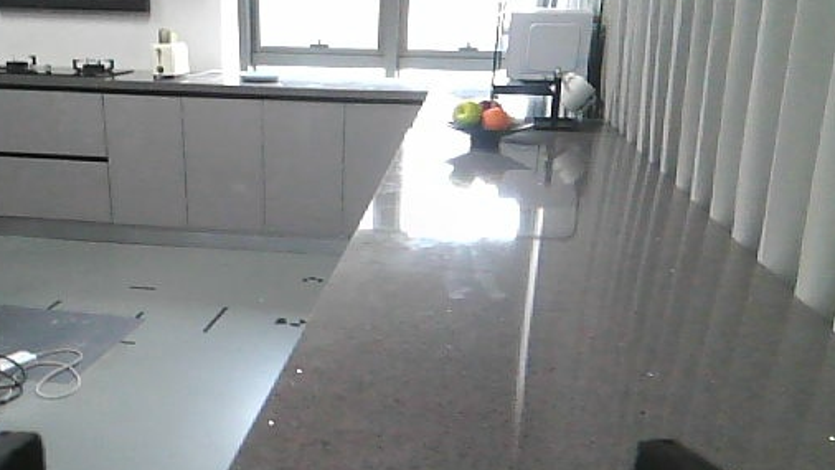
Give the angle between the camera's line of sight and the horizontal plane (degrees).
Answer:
roughly 15 deg
